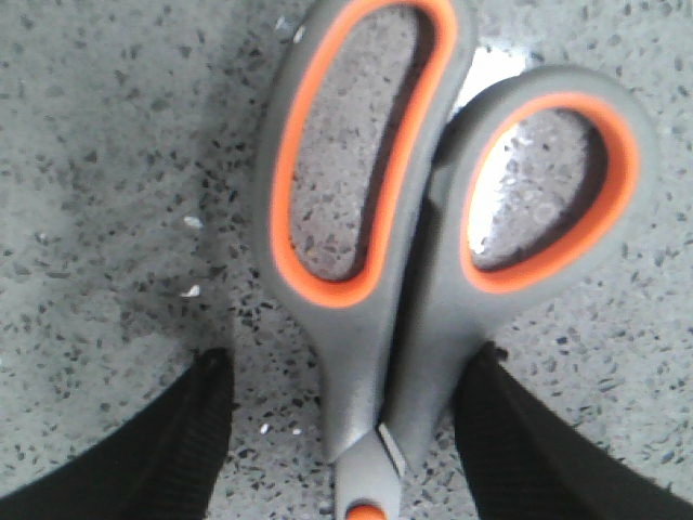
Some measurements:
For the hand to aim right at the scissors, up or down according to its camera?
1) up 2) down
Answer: 2)
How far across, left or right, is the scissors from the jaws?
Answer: Right 0.8 centimetres.
